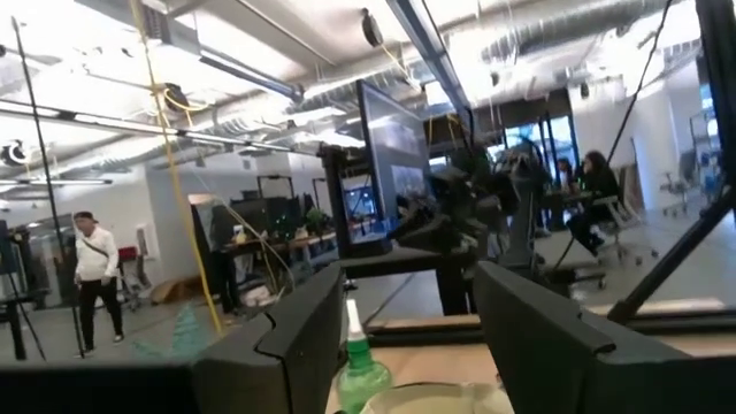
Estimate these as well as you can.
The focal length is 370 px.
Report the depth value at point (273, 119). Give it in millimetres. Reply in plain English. In this image, the depth of point (273, 119) is roughly 5552 millimetres.
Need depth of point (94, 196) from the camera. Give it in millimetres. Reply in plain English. In this image, the depth of point (94, 196) is roughly 5400 millimetres.
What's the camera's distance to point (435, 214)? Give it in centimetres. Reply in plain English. The depth of point (435, 214) is 55.1 centimetres.
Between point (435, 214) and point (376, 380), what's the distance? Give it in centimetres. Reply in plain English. From point (435, 214) to point (376, 380) it is 25.2 centimetres.
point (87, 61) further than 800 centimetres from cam nope
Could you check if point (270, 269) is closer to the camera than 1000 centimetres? yep
